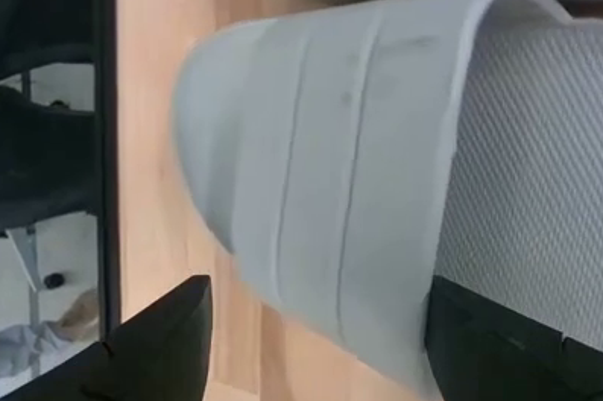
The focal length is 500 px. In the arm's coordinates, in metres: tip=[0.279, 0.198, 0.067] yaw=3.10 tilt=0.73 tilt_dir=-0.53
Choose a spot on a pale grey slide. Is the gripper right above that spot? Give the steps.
Pale grey slide: at (328, 169)
Where the gripper would land: (359, 284)
Error right in the image: about -0.009 m
Error up in the image: about 0.028 m
Image right, in the arm's axes = (cos(yaw), sin(yaw)) = (cos(3.10), sin(3.10)) = (-0.999, 0.042)
Image up, in the arm's axes = (-sin(yaw), cos(yaw)) = (-0.042, -0.999)
Move = error right * image right + error up * image up = -0.009 * (-0.999, 0.042) + 0.028 * (-0.042, -0.999) = (0.008, -0.028) m
Target = tip + move = (0.279, 0.198) + (0.008, -0.028) = (0.287, 0.170) m
Distance to move = sqrt(0.008^2 + (-0.028)^2) = 0.029 m
Lined up (within 0.02 m)? 0.029 >= 0.02, so no
